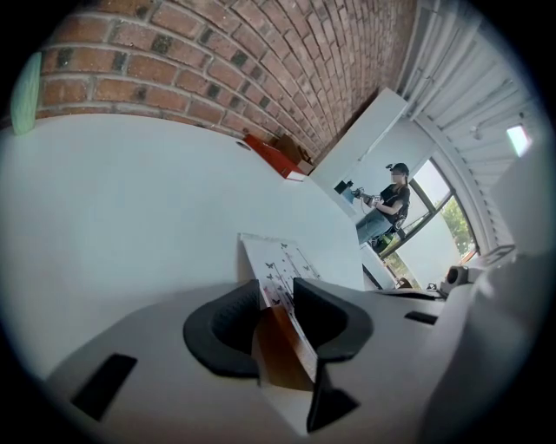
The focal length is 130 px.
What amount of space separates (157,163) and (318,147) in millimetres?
1149

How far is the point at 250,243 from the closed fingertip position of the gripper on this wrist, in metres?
0.053

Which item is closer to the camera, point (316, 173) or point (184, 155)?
point (184, 155)

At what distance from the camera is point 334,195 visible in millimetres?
1185

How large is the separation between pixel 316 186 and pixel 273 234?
0.584 meters

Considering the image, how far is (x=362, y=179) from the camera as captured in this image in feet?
6.315

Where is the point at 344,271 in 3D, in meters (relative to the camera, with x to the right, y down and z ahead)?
(0.142, 0.110, 0.239)

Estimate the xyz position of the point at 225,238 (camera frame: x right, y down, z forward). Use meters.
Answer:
(-0.053, 0.022, 0.135)

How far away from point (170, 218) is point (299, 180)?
1.547 ft

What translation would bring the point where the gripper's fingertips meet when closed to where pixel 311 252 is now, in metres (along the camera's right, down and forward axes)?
(0.054, 0.005, 0.104)

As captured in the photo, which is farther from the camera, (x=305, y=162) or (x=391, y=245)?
(x=391, y=245)

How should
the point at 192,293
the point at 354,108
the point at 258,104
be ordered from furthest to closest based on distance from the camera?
the point at 354,108
the point at 258,104
the point at 192,293

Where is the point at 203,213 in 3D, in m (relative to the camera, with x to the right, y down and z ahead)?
(-0.081, -0.005, 0.139)

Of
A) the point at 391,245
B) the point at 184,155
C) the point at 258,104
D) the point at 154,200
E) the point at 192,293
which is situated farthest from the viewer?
the point at 391,245

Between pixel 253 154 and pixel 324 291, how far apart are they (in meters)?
0.426

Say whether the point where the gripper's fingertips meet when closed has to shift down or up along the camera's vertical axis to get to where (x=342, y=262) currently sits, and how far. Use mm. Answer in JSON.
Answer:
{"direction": "down", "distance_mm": 44}

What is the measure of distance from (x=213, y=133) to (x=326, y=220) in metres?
0.434

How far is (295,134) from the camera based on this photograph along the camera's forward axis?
0.667 meters

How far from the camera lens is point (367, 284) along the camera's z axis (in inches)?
79.17

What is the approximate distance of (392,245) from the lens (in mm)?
2185

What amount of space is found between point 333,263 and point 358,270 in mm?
118

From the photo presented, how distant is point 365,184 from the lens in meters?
1.930

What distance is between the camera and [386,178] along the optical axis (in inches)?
69.02

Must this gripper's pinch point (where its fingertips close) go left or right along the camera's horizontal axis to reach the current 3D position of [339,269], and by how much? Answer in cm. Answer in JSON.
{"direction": "right", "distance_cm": 11.8}

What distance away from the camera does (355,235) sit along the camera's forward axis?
1.684ft

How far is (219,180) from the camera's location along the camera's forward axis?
0.197 metres

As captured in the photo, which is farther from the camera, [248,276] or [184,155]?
[184,155]
